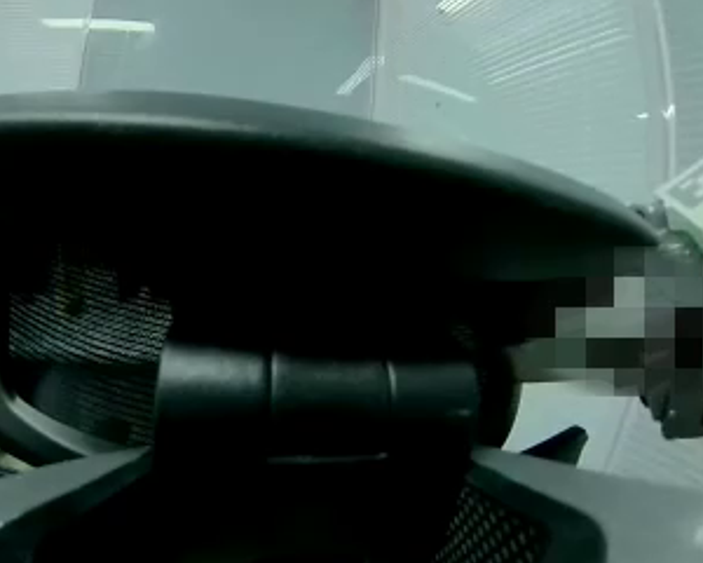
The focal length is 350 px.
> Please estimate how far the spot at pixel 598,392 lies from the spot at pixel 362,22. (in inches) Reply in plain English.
The spot at pixel 598,392 and the spot at pixel 362,22 sit about 67.3 inches from each other.
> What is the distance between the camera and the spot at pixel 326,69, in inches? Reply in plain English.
Relative to the camera, the spot at pixel 326,69 sits at a depth of 56.4 inches.
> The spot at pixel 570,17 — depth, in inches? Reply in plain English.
Looking through the camera, the spot at pixel 570,17 is about 26.2 inches away.
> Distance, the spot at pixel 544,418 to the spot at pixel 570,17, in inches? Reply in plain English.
The distance separating the spot at pixel 544,418 and the spot at pixel 570,17 is roughly 36.5 inches.
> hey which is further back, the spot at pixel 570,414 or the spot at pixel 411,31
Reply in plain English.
In terms of distance to the camera, between the spot at pixel 570,414 and the spot at pixel 411,31 the larger belongs to the spot at pixel 411,31.
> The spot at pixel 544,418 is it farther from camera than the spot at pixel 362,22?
No.
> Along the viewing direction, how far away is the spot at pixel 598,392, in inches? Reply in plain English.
The spot at pixel 598,392 lies at roughly 25.3 inches from the camera.
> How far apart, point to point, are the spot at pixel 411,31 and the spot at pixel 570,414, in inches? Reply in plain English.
The spot at pixel 411,31 and the spot at pixel 570,414 sit about 54.9 inches from each other.
